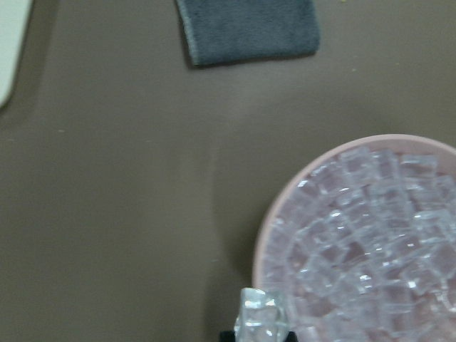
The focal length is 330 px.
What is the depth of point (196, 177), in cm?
30.2
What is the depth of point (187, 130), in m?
0.302
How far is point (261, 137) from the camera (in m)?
0.310
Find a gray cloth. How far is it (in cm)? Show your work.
Position in the image: (225, 30)
Opposite edges: (185, 32), (318, 32)
Size in pixels = 318 - 185 = 133 px
Actual size ~ 12.3 cm
Depth = focal length * actual size / size in pixels = 330 * 12.3 / 133 = 30.5 cm
